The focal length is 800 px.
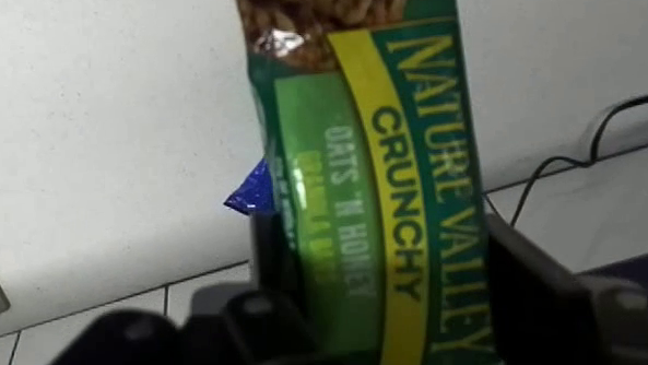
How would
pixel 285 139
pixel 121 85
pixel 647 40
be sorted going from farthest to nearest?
1. pixel 647 40
2. pixel 121 85
3. pixel 285 139

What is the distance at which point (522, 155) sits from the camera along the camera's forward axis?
3.189 ft

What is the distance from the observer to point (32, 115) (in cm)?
85.8

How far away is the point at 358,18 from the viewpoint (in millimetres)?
143

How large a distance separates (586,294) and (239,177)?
81.4cm

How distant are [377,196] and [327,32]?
0.031 meters

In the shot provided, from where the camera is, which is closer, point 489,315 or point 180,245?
point 489,315

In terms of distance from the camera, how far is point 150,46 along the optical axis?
2.752ft

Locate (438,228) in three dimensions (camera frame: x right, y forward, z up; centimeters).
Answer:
(2.0, 14.7, -0.8)

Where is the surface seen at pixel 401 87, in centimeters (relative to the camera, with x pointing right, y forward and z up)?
(1.3, 14.4, 1.7)

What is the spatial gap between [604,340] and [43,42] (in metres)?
0.799

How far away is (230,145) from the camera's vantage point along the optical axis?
0.910 meters

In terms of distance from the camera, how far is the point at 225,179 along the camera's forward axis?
3.052ft

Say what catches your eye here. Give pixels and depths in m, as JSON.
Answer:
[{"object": "green packet", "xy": [369, 108], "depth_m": 0.144}]

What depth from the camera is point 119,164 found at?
90.2 cm

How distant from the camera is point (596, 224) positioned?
904mm

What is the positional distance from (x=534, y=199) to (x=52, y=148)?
0.559m

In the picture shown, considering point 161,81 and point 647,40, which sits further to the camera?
point 647,40
